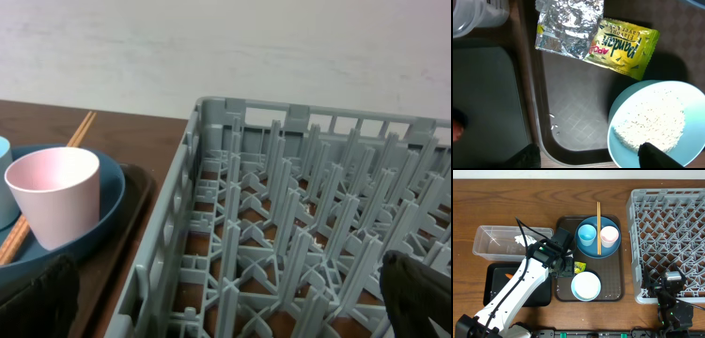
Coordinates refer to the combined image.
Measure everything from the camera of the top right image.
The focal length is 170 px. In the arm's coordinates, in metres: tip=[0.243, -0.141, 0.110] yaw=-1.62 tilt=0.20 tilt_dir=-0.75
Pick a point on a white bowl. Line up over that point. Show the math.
White bowl: pixel (697, 127)
Going straight down, the gripper lands at: (574, 90)
Offset right in the picture: about 0.143 m
Offset up in the picture: about -0.040 m
Picture right, in the arm's axes = (cos(yaw), sin(yaw)) = (cos(-1.62), sin(-1.62)) = (-0.049, -0.999)
Picture up, in the arm's axes = (-sin(yaw), cos(yaw)) = (0.999, -0.049)
Move = offset right * picture right + offset up * picture up = 0.143 * (-0.049, -0.999) + (-0.040) * (0.999, -0.049) = (-0.047, -0.141) m
Goal = tip + move = (0.243, -0.141) + (-0.047, -0.141) = (0.196, -0.282) m
Distance to move = sqrt((-0.047)^2 + (-0.141)^2) = 0.149 m
Lined up before the move (within 0.02 m)? 0.149 >= 0.02, so no
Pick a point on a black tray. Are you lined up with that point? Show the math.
Black tray: pixel (476, 101)
Going straight down, the gripper lands at: (574, 90)
Offset right in the picture: about -0.114 m
Offset up in the picture: about -0.012 m
Picture right, in the arm's axes = (cos(yaw), sin(yaw)) = (cos(-1.62), sin(-1.62)) = (-0.049, -0.999)
Picture up, in the arm's axes = (-sin(yaw), cos(yaw)) = (0.999, -0.049)
Move = offset right * picture right + offset up * picture up = -0.114 * (-0.049, -0.999) + (-0.012) * (0.999, -0.049) = (-0.006, 0.114) m
Goal = tip + move = (0.243, -0.141) + (-0.006, 0.114) = (0.237, -0.027) m
Distance to move = sqrt((-0.006)^2 + 0.114^2) = 0.114 m
Lined up (within 0.02 m)? 0.114 >= 0.02, so no
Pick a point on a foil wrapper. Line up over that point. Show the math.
Foil wrapper: pixel (592, 35)
Going straight down, the gripper lands at: (574, 90)
Offset right in the picture: about 0.019 m
Offset up in the picture: about 0.063 m
Picture right, in the arm's axes = (cos(yaw), sin(yaw)) = (cos(-1.62), sin(-1.62)) = (-0.049, -0.999)
Picture up, in the arm's axes = (-sin(yaw), cos(yaw)) = (0.999, -0.049)
Move = offset right * picture right + offset up * picture up = 0.019 * (-0.049, -0.999) + 0.063 * (0.999, -0.049) = (0.062, -0.022) m
Goal = tip + move = (0.243, -0.141) + (0.062, -0.022) = (0.305, -0.163) m
Distance to move = sqrt(0.062^2 + (-0.022)^2) = 0.066 m
Lined up before the move (within 0.02 m)? 0.066 >= 0.02, so no
